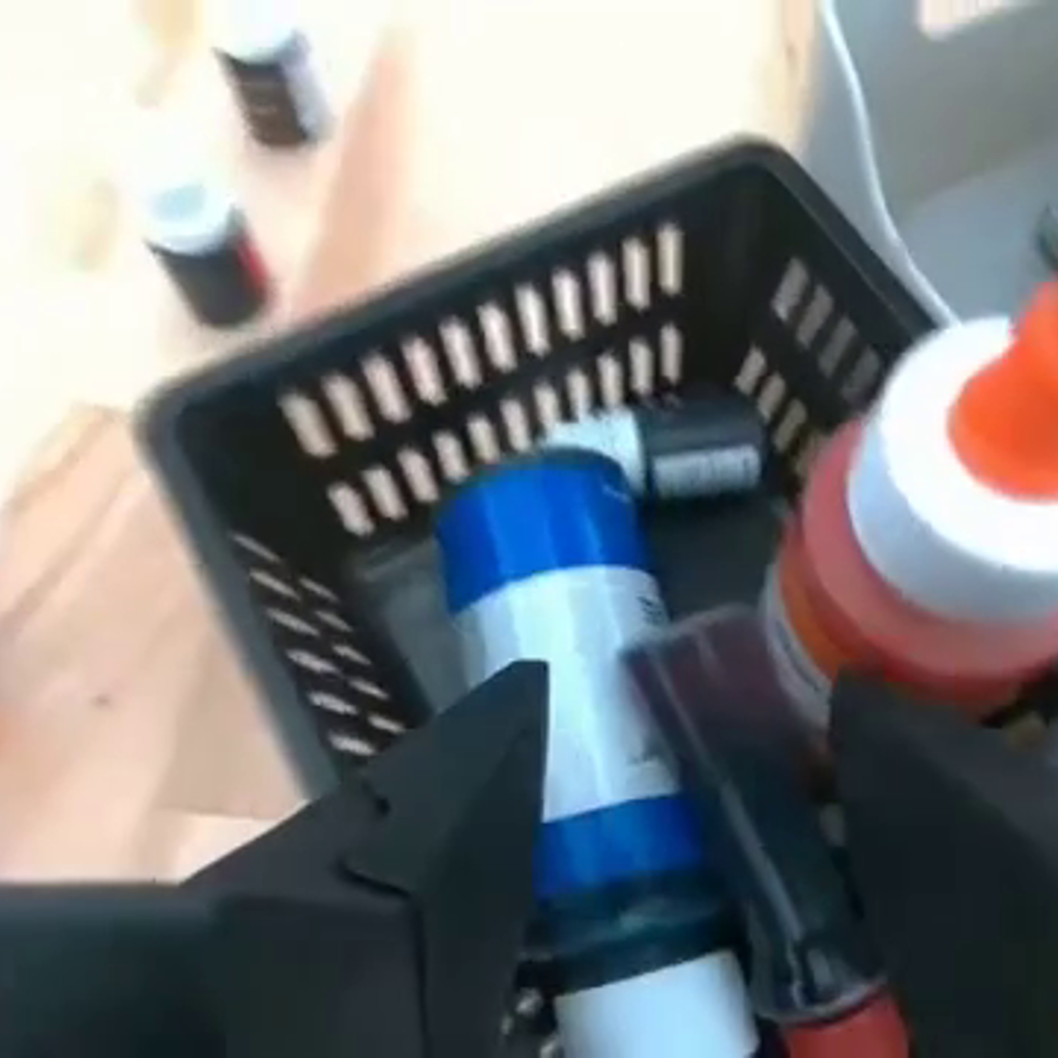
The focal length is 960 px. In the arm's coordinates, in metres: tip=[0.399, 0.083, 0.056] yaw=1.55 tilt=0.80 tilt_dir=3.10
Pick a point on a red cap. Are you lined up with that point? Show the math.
Red cap: at (1047, 407)
Going straight down, the gripper lands at: (692, 739)
Gap right in the image ≈ 0.024 m
Gap up in the image ≈ 0.013 m
Image right, in the arm's axes = (cos(yaw), sin(yaw)) = (cos(1.55), sin(1.55)) = (0.021, 1.000)
Image up, in the arm's axes = (-sin(yaw), cos(yaw)) = (-1.000, 0.021)
Move = gap right * image right + gap up * image up = 0.024 * (0.021, 1.000) + 0.013 * (-1.000, 0.021) = (-0.012, 0.024) m
Goal = tip + move = (0.399, 0.083) + (-0.012, 0.024) = (0.387, 0.107) m
Length of the move = sqrt((-0.012)^2 + 0.024^2) = 0.027 m
Lined up (within 0.02 m)? 0.027 >= 0.02, so no
